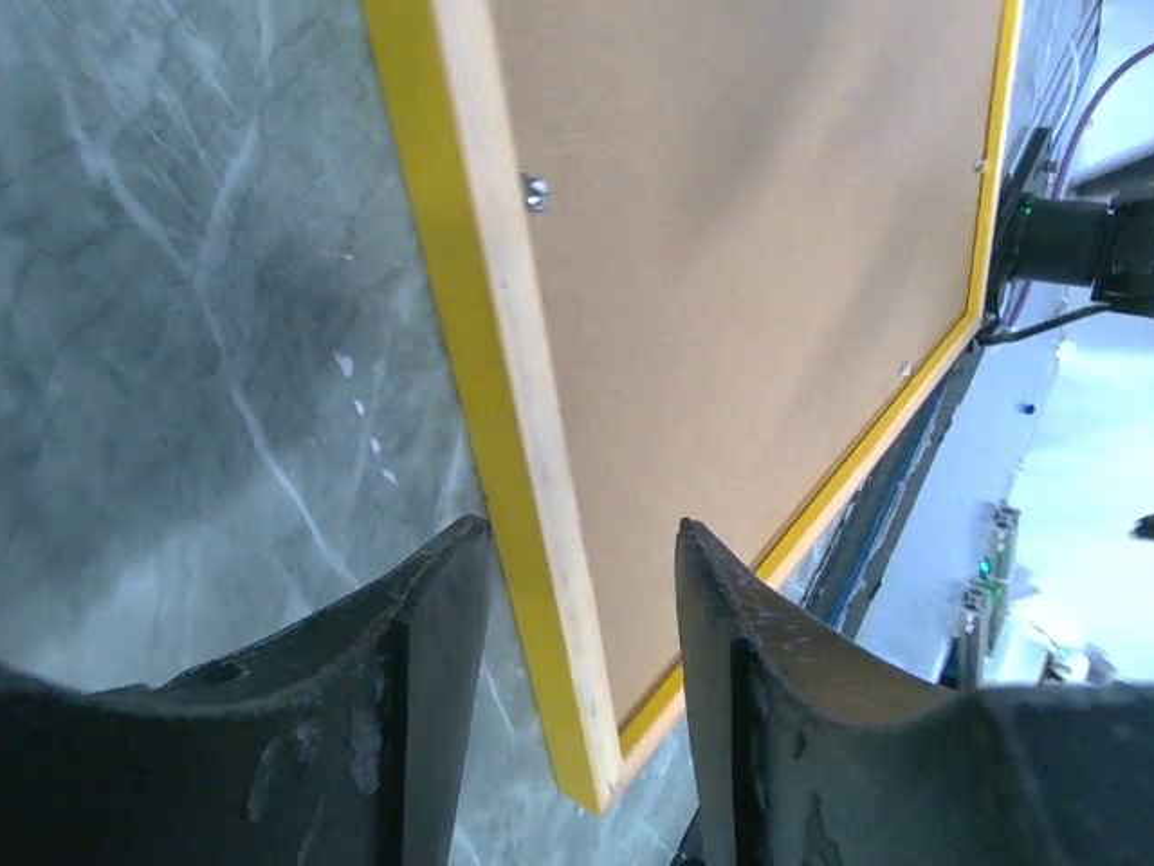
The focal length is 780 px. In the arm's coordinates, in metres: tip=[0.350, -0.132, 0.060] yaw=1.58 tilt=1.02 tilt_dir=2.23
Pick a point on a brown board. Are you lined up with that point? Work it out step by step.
Brown board: at (707, 320)
Going straight down, the gripper lands at: (395, 459)
Error right in the image ~ 0.122 m
Error up in the image ~ 0.015 m
Image right, in the arm's axes = (cos(yaw), sin(yaw)) = (cos(1.58), sin(1.58)) = (-0.009, 1.000)
Image up, in the arm's axes = (-sin(yaw), cos(yaw)) = (-1.000, -0.009)
Move = error right * image right + error up * image up = 0.122 * (-0.009, 1.000) + 0.015 * (-1.000, -0.009) = (-0.016, 0.122) m
Goal = tip + move = (0.350, -0.132) + (-0.016, 0.122) = (0.334, -0.010) m
Length of the move = sqrt((-0.016)**2 + 0.122**2) = 0.123 m
Lined up (within 0.02 m)? 0.123 >= 0.02, so no
